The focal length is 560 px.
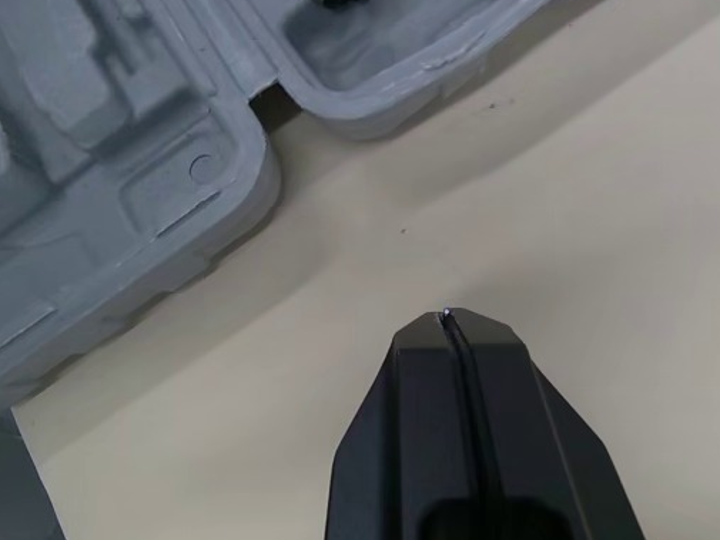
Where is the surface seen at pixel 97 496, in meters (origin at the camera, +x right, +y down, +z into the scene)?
(-0.059, 0.051, 0.130)

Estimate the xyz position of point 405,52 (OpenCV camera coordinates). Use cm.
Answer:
(1.0, -4.9, 12.5)

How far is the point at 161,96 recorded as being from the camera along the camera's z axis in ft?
0.429

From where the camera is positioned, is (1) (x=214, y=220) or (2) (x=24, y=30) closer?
(1) (x=214, y=220)

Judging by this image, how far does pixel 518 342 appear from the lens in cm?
7.5

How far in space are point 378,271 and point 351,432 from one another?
6.2 centimetres

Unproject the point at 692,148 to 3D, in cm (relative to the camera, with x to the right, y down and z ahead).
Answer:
(7.3, -2.6, 11.8)

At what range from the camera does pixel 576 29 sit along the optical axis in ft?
0.416

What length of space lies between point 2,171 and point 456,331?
0.365ft

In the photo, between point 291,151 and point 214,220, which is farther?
point 291,151

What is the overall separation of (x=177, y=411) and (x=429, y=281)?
2.54 inches

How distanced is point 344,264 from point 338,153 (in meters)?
0.027

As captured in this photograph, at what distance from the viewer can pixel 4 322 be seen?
134 millimetres

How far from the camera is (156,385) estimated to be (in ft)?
0.432

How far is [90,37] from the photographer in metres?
0.131

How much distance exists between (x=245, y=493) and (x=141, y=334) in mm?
44

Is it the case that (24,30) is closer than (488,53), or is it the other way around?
(488,53)

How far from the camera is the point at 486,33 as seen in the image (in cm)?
11.0

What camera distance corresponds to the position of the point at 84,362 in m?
0.137

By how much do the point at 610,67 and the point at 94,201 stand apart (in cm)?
12.2

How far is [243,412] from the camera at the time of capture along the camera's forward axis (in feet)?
0.416
